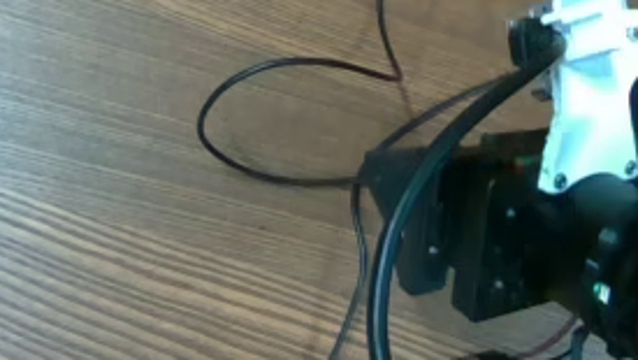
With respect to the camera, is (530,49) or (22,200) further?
(22,200)

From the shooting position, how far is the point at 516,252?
0.306 m

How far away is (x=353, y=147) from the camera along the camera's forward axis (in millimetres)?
440

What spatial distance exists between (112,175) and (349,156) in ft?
0.439

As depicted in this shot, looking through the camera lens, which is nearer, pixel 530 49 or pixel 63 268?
pixel 530 49

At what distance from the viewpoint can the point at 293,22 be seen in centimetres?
44.3

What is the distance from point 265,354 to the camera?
414mm

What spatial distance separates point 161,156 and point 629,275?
25.2cm

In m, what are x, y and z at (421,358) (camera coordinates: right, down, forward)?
(0.057, 0.101, 0.432)

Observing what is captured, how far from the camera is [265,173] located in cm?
42.7

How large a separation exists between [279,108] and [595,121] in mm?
195

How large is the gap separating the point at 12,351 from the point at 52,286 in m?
0.037

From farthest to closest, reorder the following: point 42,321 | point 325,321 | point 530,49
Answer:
point 325,321 > point 42,321 > point 530,49

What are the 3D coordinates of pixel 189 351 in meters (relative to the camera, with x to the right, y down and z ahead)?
(-0.070, 0.091, 0.406)

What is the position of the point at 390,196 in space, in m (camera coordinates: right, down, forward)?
(0.033, 0.007, 0.354)

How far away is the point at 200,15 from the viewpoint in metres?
0.431

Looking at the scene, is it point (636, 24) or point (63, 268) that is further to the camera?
point (63, 268)

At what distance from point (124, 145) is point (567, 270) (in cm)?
24.2

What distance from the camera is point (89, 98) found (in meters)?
0.411

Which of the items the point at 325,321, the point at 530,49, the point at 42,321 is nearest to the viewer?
the point at 530,49

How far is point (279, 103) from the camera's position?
1.424ft

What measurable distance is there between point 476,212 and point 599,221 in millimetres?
45

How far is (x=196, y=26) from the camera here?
0.430 meters
